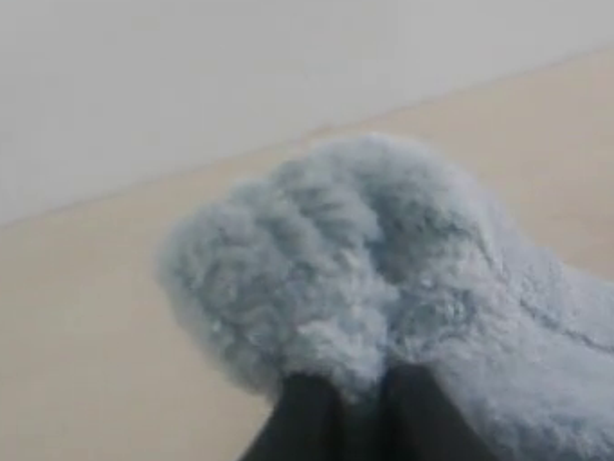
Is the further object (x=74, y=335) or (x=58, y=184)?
(x=58, y=184)

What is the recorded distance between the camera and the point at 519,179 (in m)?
0.802

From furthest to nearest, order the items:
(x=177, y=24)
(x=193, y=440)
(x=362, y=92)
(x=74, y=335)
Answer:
(x=362, y=92) > (x=177, y=24) > (x=74, y=335) > (x=193, y=440)

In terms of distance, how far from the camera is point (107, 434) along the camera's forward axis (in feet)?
1.926

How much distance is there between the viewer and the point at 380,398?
0.112m

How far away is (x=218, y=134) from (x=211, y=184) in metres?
0.050

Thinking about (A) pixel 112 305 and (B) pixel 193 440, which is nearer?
(B) pixel 193 440

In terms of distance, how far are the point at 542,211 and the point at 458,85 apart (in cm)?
22.9

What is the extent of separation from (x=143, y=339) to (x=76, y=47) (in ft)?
0.828

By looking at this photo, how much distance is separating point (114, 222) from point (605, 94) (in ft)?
1.701

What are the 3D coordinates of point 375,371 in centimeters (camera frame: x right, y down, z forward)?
(0.9, 1.9, 11.7)

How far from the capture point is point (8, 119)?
0.754m

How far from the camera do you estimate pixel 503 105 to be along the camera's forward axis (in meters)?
0.920

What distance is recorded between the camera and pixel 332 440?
98 millimetres

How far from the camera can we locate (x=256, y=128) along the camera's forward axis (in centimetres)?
85.9

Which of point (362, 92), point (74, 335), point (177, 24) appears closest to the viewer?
point (74, 335)

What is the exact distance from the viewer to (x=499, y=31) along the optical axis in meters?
0.920

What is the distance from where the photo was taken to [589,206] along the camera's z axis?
75.8 cm

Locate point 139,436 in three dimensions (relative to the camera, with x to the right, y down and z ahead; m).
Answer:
(-0.108, 0.134, 0.583)

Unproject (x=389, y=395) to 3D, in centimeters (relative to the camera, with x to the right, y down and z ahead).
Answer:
(1.0, 2.0, 10.7)

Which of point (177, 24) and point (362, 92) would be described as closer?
point (177, 24)

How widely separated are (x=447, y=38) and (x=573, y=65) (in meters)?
0.178

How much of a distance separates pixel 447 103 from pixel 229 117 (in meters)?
0.241
